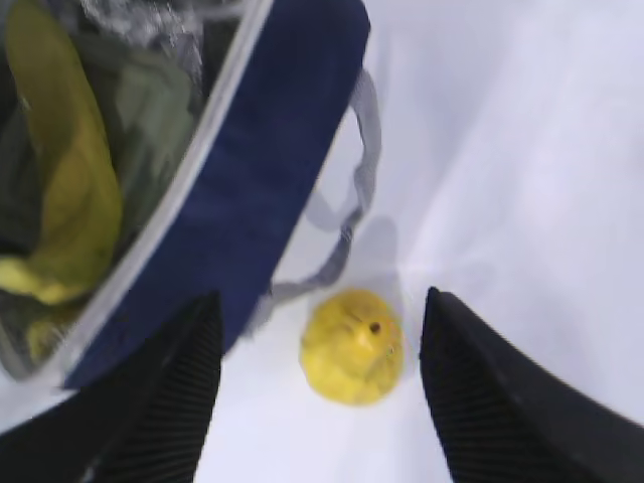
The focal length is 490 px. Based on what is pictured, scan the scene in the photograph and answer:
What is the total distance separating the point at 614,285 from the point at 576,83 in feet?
0.504

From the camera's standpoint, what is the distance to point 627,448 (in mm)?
62

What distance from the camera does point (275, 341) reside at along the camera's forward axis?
14.45 inches

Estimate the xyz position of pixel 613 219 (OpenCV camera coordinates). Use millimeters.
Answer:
(212, -2, 365)

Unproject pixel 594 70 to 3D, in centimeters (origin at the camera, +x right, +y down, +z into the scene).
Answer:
(20.4, -11.5, 37.6)

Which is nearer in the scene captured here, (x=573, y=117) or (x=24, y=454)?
(x=24, y=454)

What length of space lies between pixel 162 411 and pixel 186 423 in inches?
0.61

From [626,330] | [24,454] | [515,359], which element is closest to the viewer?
[24,454]

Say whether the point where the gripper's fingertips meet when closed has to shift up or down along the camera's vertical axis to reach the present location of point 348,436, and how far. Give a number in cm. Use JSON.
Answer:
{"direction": "down", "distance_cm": 12.5}

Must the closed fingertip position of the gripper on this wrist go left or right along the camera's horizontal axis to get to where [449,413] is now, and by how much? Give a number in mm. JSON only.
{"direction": "right", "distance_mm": 27}

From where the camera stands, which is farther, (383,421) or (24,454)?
(383,421)

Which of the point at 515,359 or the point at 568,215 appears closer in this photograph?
the point at 515,359

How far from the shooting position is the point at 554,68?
1.243 ft

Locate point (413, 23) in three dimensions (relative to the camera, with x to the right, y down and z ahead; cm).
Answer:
(6.8, -15.3, 38.2)

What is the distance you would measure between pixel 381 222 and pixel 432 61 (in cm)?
12.9

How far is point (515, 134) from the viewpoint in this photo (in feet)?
1.254

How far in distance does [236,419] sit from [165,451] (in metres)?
0.298

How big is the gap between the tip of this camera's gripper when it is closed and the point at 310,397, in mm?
258

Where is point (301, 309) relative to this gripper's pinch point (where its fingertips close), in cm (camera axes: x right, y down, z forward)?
(-1.6, 3.9, 24.7)

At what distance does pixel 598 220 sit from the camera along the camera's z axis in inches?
14.43

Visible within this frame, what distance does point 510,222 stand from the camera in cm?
37.2

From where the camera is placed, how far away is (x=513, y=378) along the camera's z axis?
0.081m

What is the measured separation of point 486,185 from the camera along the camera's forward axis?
0.379 meters

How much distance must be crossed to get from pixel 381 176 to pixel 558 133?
138 mm

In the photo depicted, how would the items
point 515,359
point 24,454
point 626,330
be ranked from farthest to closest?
1. point 626,330
2. point 515,359
3. point 24,454

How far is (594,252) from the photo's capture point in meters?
0.363

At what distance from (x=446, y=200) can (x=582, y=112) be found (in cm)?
12.3
